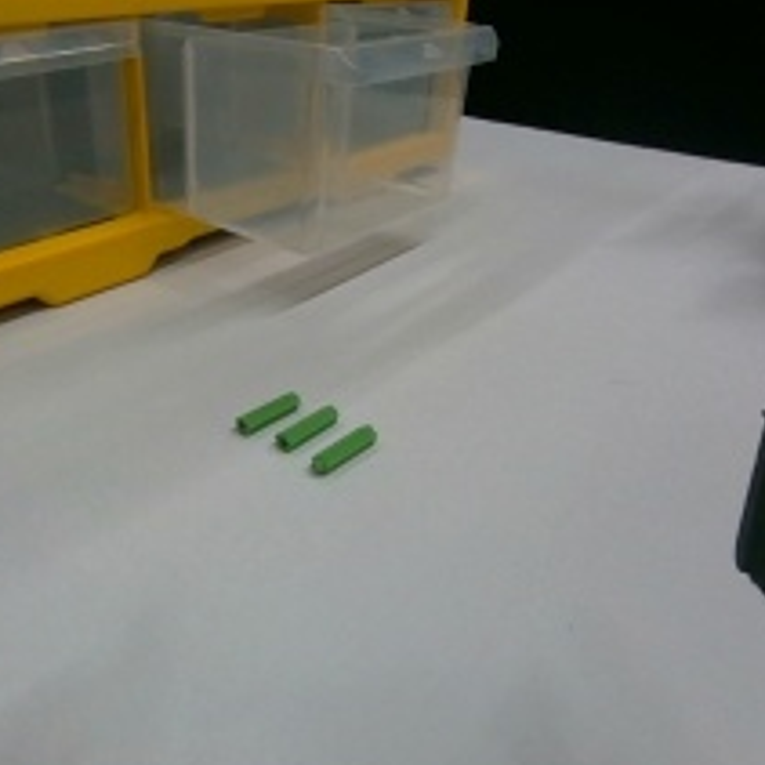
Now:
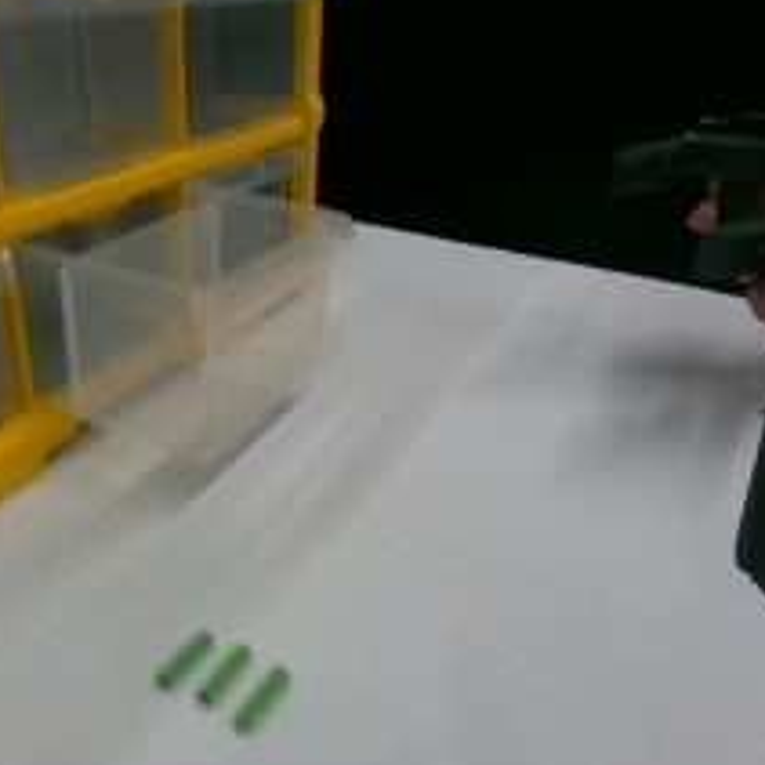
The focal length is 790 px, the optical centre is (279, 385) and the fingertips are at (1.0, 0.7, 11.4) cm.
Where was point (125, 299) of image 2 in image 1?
[248, 93]
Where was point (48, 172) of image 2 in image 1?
out of view
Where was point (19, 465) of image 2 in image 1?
[130, 260]
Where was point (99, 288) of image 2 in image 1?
[223, 72]
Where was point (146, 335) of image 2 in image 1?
[267, 134]
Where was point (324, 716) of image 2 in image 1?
[407, 473]
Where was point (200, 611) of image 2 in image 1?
[291, 384]
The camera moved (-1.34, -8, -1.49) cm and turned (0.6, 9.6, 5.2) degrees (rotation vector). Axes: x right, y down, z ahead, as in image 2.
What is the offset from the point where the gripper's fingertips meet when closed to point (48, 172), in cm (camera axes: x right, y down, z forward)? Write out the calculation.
Same point in image 1: out of view, so can't triangulate
Depth by eye ≈ 33.9 cm
Right of the camera = (x - centre x) × depth / focal length = (48 - 279) × 33.9 / 790 = -9.9 cm
Down from the camera = (y - centre y) × depth / focal length = (172 - 385) × 33.9 / 790 = -9.1 cm
Offset = (right, down, depth) - fingertips = (-9.9, -9.1, 33.9) - (1.0, 0.7, 11.4) = (-10.9, -9.8, 22.5) cm
If I closed now, would that point be between the fingertips? no
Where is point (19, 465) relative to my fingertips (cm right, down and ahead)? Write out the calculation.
Same point in image 1: (130, 260)
Lens distortion: small
Corrected for the turn = (130, 260) rotated by (-0.6, -9.6, -5.2) degrees = (-24, 283)
Disparity in y = 283 - 465 = -182 px
Pixels from centre = 283 - 385 = -102 px
Depth = (focal length × move down - pixels from centre × move ahead) / disparity = (790 × (-8) - (-102) × (-1.49)) / (-182) = (-6320 - 151.98) / (-182) = -6471.98 / (-182) = 35.6 cm
Right of the camera = (x - centre x) × depth / focal length = (19 - 279) × 35.6 / 790 = -11.7 cm
Down from the camera = (y - centre y) × depth / focal length = (465 - 385) × 35.6 / 790 = 3.6 cm
Offset = (right, down, depth) - fingertips = (-11.7, 3.6, 35.6) - (1.0, 0.7, 11.4) = (-12.7, 2.9, 24.2) cm
If I closed now, would that point be between the fingertips? no
